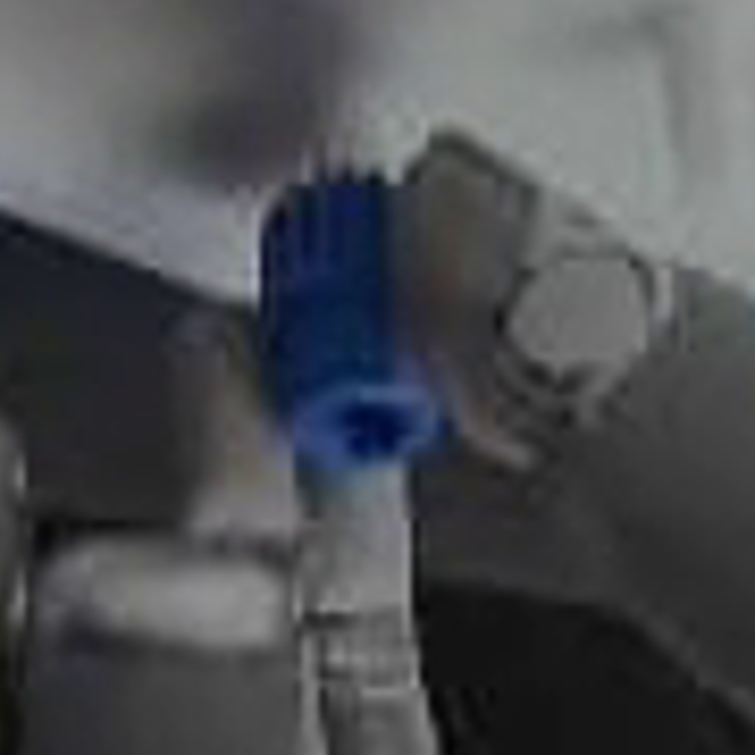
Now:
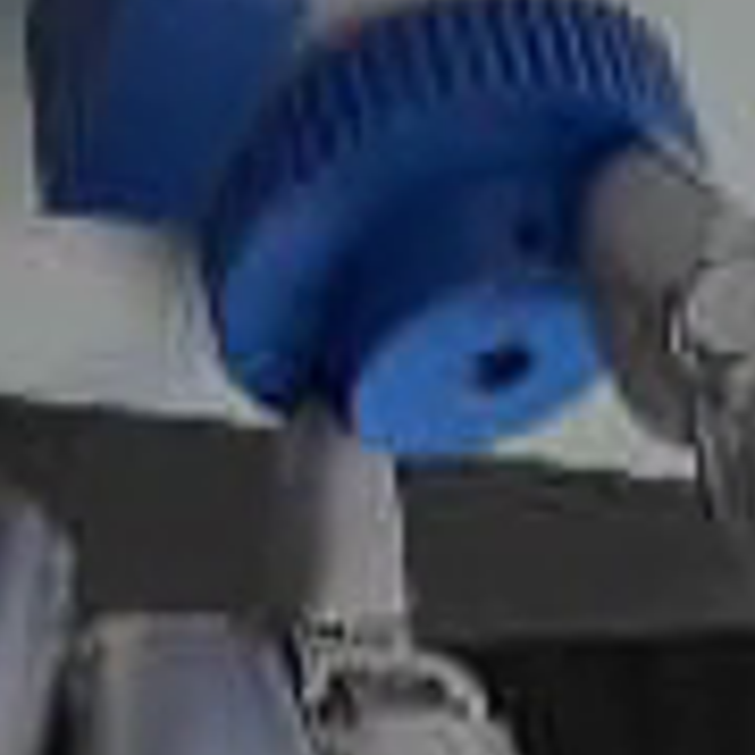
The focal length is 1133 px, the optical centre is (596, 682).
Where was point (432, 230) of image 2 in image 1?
moved
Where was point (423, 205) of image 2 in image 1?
moved
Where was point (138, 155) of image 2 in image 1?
moved
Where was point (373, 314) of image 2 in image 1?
moved
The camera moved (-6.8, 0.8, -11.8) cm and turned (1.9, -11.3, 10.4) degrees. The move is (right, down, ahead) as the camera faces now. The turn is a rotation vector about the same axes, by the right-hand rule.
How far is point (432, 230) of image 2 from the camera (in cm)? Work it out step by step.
Match in image 1: it moved, so can't triangulate
Depth ≈ 11.4 cm
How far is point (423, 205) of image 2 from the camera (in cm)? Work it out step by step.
Match in image 1: it moved, so can't triangulate
Depth ≈ 11.5 cm
